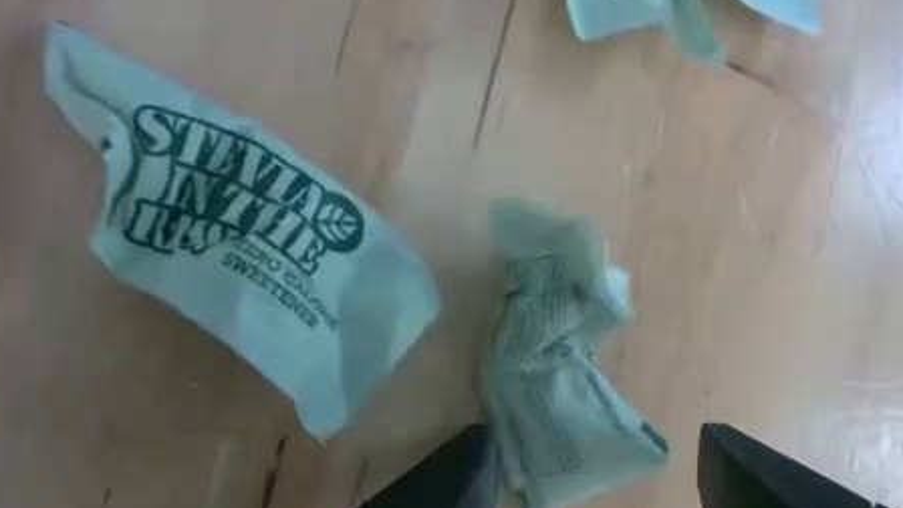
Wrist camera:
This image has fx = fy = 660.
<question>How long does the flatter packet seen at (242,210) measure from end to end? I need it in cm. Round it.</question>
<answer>Approximately 6cm.</answer>
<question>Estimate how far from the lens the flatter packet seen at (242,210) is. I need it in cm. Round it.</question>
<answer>Approximately 8cm.</answer>
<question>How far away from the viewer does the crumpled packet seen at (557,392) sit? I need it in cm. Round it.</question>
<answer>Approximately 10cm.</answer>
